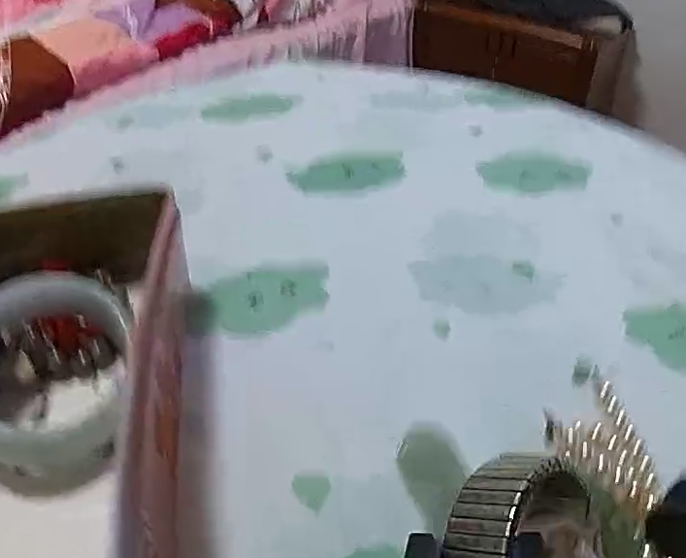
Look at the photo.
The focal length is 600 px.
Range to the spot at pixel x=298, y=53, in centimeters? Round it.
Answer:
125
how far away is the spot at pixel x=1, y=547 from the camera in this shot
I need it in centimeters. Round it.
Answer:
14
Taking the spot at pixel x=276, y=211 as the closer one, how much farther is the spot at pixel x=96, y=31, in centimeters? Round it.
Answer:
70
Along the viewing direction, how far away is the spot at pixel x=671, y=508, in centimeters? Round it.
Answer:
13
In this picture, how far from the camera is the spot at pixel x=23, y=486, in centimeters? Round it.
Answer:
16
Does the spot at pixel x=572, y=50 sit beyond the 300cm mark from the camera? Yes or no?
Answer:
No.
